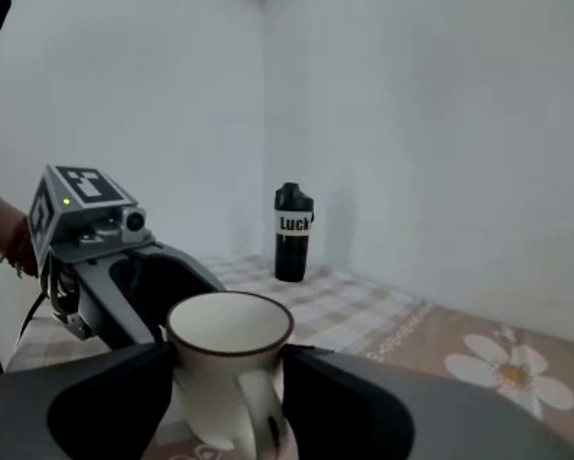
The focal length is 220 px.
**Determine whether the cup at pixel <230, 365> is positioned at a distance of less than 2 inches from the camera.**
No

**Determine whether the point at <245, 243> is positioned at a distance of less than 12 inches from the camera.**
No

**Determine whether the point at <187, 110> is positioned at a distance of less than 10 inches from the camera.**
No

